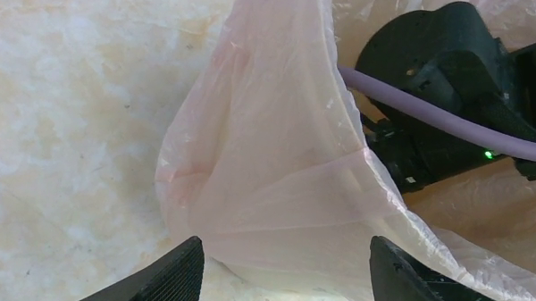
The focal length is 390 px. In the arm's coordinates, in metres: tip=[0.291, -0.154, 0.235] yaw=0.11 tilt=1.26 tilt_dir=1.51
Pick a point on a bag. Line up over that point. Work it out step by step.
Bag: at (276, 187)
Spot straight below the gripper: (166, 294)
Gap right in the image: about 0.008 m
Gap up in the image: about 0.034 m
Image right, in the arm's axes = (cos(yaw), sin(yaw)) = (cos(0.11), sin(0.11)) = (0.994, 0.110)
Image up, in the arm's axes = (-sin(yaw), cos(yaw)) = (-0.110, 0.994)
Move = gap right * image right + gap up * image up = 0.008 * (0.994, 0.110) + 0.034 * (-0.110, 0.994) = (0.004, 0.035) m
Target = tip + move = (0.291, -0.154) + (0.004, 0.035) = (0.295, -0.119) m
Length of the move = sqrt(0.004^2 + 0.035^2) = 0.035 m
Lined up to begin with (within 0.02 m)? 0.035 >= 0.02, so no
